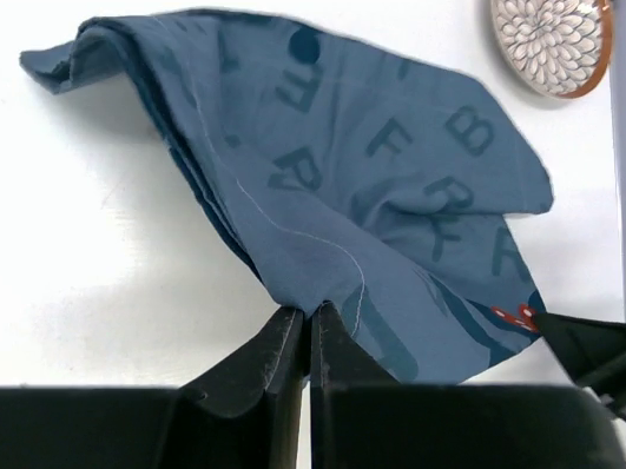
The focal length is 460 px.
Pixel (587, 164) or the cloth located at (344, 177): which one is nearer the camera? cloth located at (344, 177)
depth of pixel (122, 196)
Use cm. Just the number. 39.7
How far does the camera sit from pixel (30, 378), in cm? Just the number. 36.4
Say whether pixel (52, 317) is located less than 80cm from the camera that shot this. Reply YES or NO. YES
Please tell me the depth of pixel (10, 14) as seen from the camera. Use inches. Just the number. 14.7
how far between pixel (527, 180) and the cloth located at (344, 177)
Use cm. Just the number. 24.1
